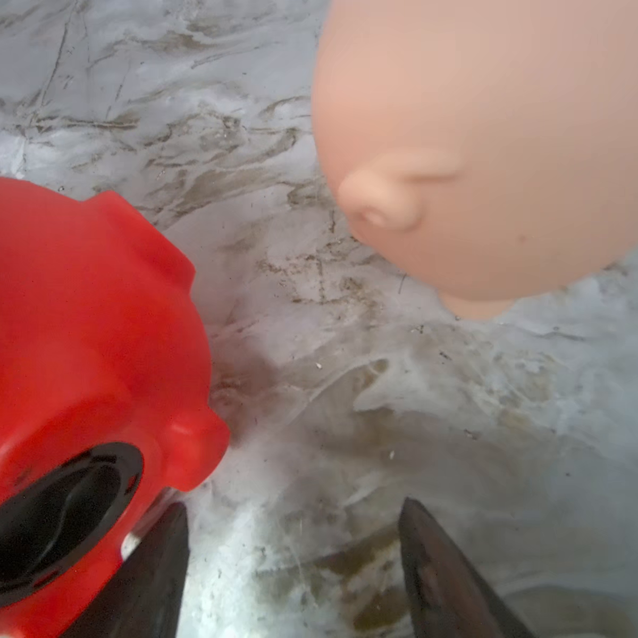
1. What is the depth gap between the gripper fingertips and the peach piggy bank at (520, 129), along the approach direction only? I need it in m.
0.006 m.
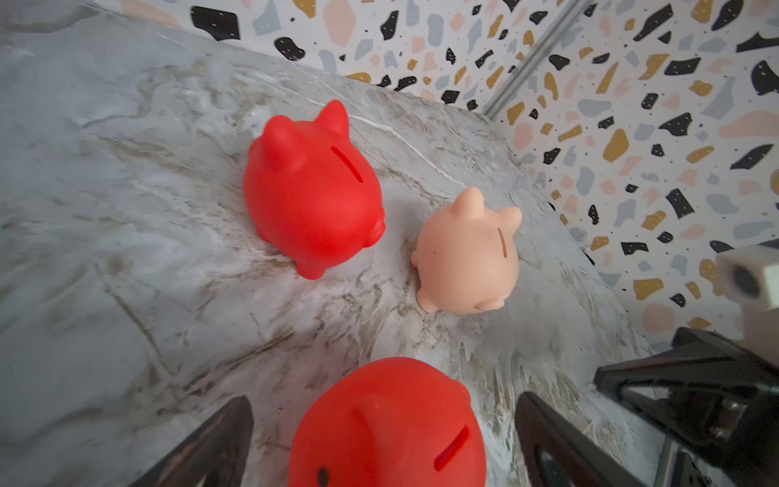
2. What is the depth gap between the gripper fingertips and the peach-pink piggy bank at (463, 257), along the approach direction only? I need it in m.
0.164 m.
